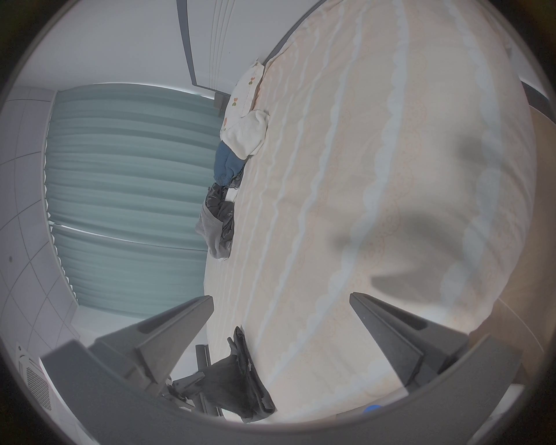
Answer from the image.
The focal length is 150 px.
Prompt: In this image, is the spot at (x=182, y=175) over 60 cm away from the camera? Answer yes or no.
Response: yes

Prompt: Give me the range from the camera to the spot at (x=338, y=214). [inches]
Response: It's 5.4 in away.

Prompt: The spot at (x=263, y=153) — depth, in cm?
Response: About 34.6 cm from the camera.

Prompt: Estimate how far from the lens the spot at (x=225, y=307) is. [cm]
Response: Approximately 50.5 cm.

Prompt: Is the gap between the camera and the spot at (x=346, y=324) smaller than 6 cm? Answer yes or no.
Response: no

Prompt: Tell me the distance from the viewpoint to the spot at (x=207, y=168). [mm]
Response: Looks like 1449 mm.

